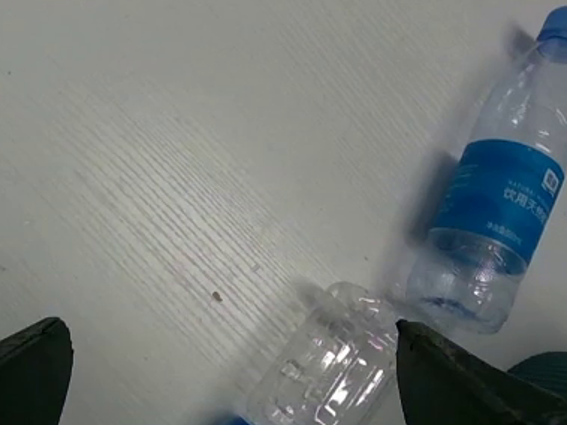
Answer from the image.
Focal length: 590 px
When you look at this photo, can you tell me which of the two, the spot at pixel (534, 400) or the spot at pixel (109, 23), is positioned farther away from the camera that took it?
the spot at pixel (109, 23)
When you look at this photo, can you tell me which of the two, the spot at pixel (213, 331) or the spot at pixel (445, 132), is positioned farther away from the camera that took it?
the spot at pixel (445, 132)
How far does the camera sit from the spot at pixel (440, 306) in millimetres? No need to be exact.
364 mm
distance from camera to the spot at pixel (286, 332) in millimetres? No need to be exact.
356 mm
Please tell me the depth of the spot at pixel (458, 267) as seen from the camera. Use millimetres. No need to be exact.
353 mm
